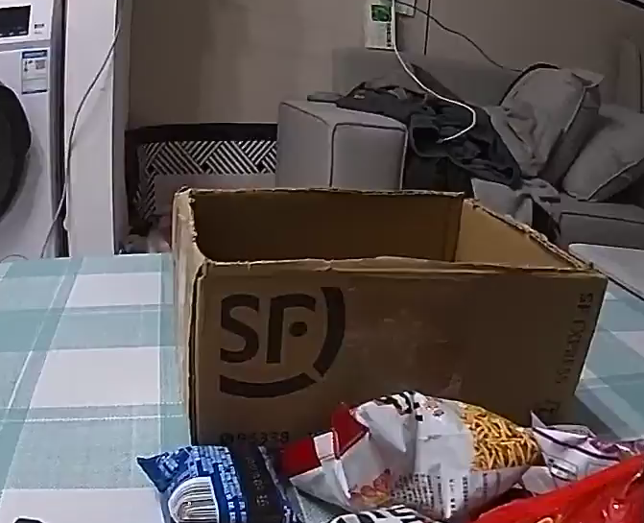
Q: What's the camera depth reading for the point at (263, 442), in cm? Number only.
A: 25.8
Q: How much farther into the scene does the point at (1, 41) lie than the point at (522, 381), in cm? Number only.
A: 96.4
Q: What is the depth value of the point at (343, 227), in cm? Number only.
A: 39.3
